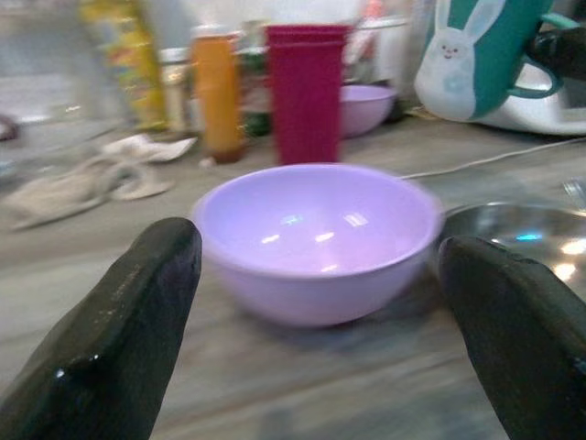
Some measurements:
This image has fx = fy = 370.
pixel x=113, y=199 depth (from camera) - 40.2 centimetres.
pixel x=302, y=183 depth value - 28.5 centimetres.
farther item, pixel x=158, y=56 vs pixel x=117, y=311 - Pixel x=158, y=56.
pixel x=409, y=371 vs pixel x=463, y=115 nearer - Pixel x=409, y=371.
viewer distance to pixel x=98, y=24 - 56.2 centimetres.
